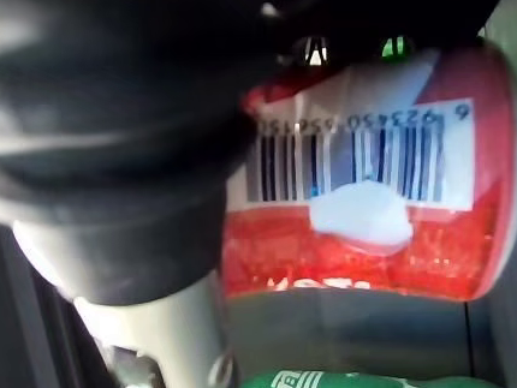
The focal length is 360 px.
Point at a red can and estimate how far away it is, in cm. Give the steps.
Location: (376, 214)
Edges: (374, 289), (376, 64)
Apparent span = √((376 - 374)² + (289 - 64)²) = 225 px
Physical span ≈ 5.4 cm
Distance from the camera = focal length · physical span / apparent span = 360 · 5.4 / 225 = 8.6 cm
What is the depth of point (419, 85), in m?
0.080
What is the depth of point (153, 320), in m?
0.070
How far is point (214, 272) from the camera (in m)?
0.073
